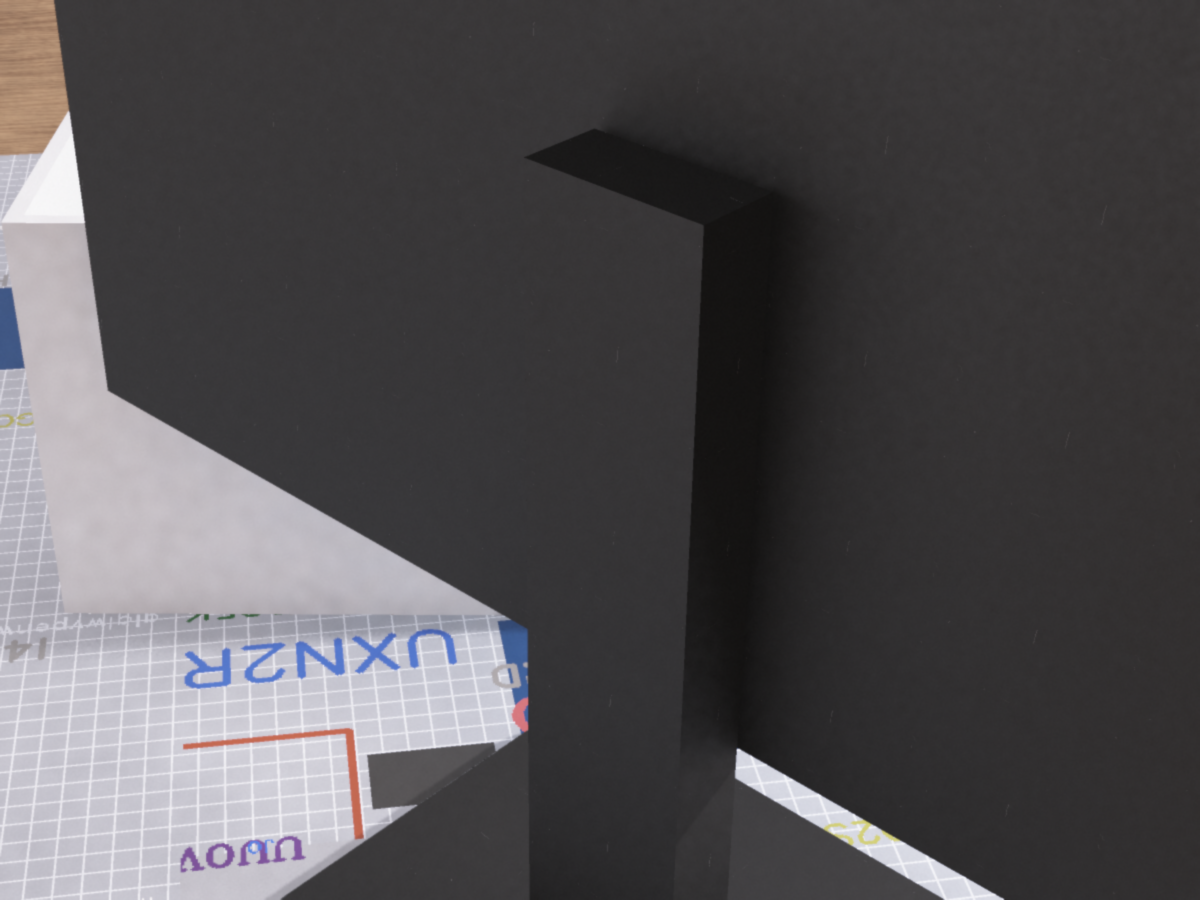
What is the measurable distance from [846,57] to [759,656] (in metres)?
0.168

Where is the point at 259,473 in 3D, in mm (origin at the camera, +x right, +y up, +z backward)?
(-113, -8, -643)

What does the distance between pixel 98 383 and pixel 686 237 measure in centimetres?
35.1

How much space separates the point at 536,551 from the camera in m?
0.511

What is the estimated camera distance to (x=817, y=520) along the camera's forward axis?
0.474 metres

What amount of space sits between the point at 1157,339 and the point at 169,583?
47.3 centimetres

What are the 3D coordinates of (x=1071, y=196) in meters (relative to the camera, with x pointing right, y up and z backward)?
(0.095, 0.051, -0.389)

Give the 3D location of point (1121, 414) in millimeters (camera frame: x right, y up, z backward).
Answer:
(108, 7, -401)

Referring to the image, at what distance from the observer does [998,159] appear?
397 mm

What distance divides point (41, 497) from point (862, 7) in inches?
21.21

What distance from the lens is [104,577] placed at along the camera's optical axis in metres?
0.759

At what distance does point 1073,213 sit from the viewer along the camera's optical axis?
390 mm

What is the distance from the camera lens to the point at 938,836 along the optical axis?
0.488 meters

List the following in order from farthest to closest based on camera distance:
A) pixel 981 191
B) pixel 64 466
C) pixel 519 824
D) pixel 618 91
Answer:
pixel 64 466 → pixel 519 824 → pixel 618 91 → pixel 981 191

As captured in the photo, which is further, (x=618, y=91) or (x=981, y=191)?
(x=618, y=91)

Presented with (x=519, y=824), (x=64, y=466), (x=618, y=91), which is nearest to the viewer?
(x=618, y=91)

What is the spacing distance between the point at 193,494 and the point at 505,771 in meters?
0.168

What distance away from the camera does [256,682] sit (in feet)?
2.402

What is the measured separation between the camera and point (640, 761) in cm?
51.6

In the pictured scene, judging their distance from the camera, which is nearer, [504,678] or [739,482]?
[739,482]

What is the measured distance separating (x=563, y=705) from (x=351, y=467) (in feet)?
0.391

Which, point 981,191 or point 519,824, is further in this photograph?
point 519,824

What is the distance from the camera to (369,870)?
0.633m
